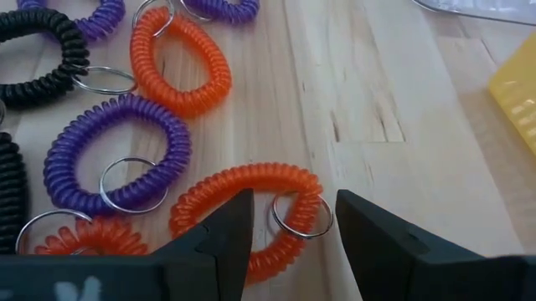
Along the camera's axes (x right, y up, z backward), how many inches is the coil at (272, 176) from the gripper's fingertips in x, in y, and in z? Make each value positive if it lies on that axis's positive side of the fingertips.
(-0.3, 0.3, -0.1)
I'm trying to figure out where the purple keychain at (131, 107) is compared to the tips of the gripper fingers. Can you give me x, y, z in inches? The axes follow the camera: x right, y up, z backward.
(-2.7, 1.5, -0.2)
